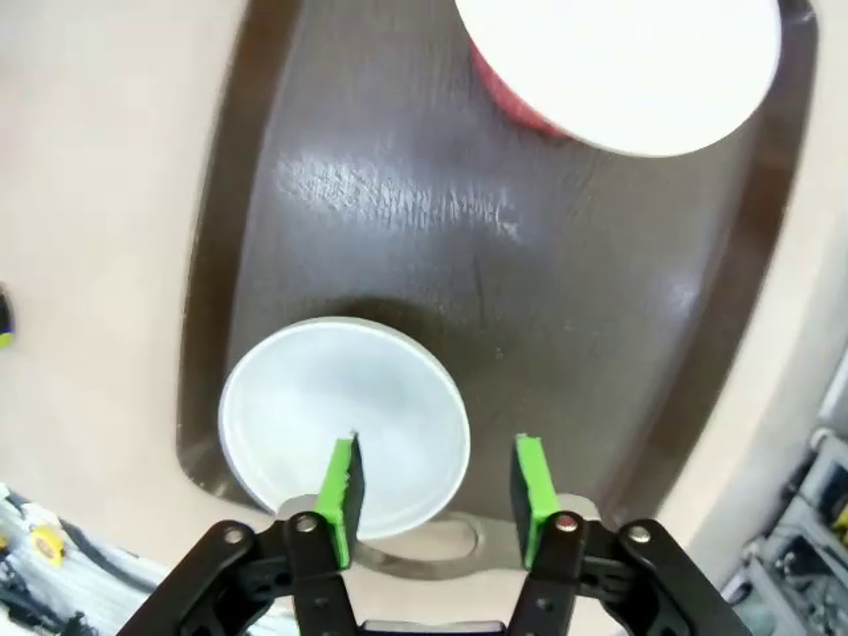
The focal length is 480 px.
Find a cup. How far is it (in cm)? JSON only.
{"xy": [622, 65], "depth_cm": 10.5}
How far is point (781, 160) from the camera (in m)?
0.199
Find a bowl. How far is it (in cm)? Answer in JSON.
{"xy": [318, 412], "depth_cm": 24.7}
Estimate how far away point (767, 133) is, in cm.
20.4
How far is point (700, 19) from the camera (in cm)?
9.8
